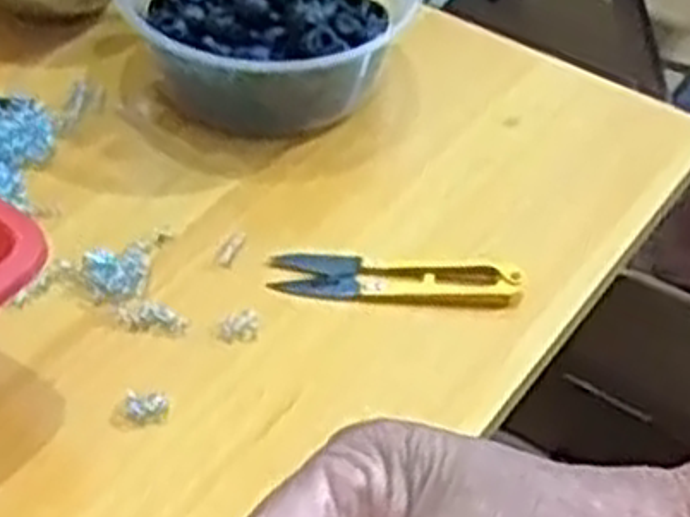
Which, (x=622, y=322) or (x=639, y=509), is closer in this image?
(x=639, y=509)

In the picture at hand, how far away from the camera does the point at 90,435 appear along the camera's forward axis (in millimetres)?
470

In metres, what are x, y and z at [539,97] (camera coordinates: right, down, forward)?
(0.097, -0.080, 0.631)

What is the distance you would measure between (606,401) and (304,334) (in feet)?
1.78

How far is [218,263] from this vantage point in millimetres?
535

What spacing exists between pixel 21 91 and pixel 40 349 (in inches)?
6.58

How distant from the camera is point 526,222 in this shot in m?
0.55

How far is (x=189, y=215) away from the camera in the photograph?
554 millimetres

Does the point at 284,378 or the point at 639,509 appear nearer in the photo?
the point at 639,509

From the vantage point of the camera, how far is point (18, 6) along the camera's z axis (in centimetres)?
62.5

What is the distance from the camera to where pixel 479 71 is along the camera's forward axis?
0.65 m

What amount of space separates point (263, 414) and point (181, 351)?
44mm

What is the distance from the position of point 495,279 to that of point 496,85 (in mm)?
144

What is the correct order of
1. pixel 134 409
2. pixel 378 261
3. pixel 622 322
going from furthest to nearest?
1. pixel 622 322
2. pixel 378 261
3. pixel 134 409

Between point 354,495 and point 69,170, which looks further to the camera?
point 69,170

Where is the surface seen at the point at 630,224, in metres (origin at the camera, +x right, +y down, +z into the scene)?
(0.127, -0.015, 0.559)

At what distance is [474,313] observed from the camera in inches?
20.65

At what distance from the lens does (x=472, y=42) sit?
2.181 ft

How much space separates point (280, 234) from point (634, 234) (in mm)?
156

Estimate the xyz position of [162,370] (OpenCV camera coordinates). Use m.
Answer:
(-0.073, 0.044, 0.494)

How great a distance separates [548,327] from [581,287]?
2.3 cm

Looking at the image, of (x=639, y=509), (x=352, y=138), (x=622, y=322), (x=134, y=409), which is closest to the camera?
(x=639, y=509)

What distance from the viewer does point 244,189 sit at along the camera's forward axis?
1.871ft
